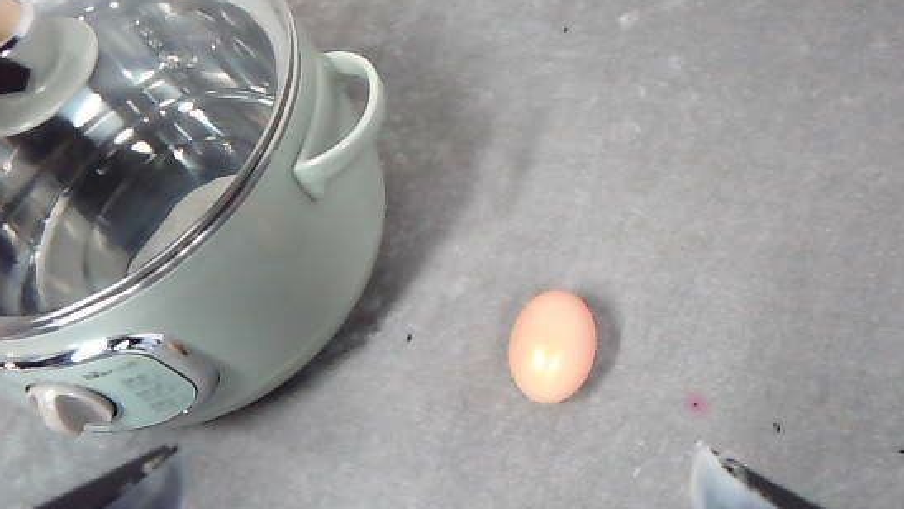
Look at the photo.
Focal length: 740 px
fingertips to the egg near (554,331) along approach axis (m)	0.220
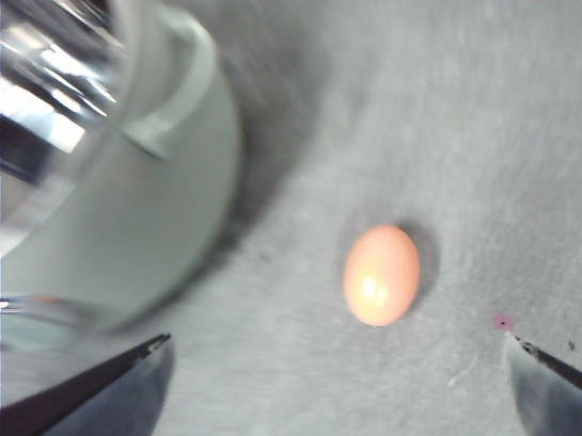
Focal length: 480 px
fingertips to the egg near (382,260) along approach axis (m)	0.134
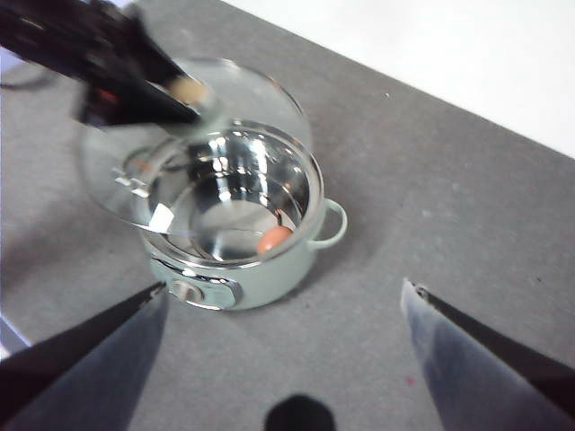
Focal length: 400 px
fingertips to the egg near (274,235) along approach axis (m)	0.354
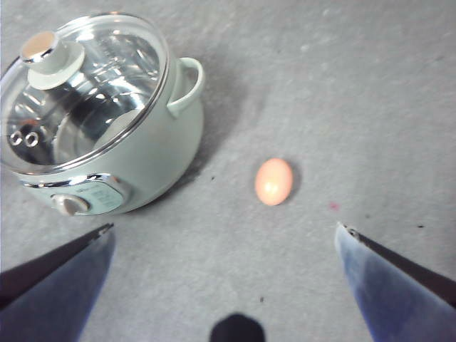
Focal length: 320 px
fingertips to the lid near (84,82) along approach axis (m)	0.353
